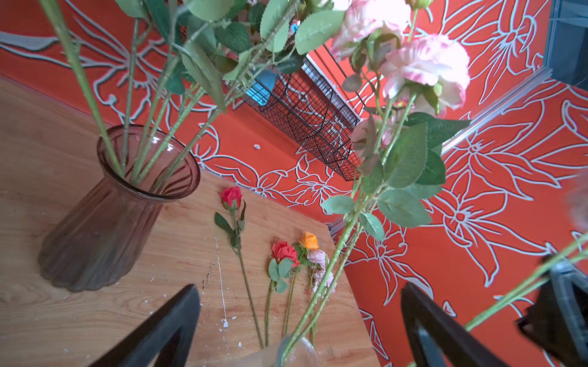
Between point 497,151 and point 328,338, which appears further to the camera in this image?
point 497,151

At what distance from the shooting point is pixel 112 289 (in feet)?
0.98

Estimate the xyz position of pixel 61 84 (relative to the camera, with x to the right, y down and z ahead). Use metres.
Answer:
(-0.469, -0.169, 0.406)

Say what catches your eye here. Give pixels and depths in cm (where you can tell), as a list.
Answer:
- clear vase (296, 349)
- brown ribbed vase (117, 203): 21.6 cm

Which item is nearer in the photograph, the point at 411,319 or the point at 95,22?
the point at 411,319

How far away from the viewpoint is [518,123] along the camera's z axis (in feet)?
2.29

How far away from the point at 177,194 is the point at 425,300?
0.23 meters

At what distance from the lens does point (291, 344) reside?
0.22 meters

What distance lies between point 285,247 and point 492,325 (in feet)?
2.01

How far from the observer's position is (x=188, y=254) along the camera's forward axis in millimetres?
411

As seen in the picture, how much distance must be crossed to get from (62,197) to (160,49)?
0.984ft

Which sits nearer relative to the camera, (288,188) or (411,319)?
(411,319)

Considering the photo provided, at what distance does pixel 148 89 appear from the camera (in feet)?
1.48

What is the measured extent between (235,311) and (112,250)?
0.26 meters

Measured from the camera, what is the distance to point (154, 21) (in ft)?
0.58

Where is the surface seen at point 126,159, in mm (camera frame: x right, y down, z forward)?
(-184, -17, 218)

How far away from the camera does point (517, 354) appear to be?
0.53 metres

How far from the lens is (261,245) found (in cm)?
58.2
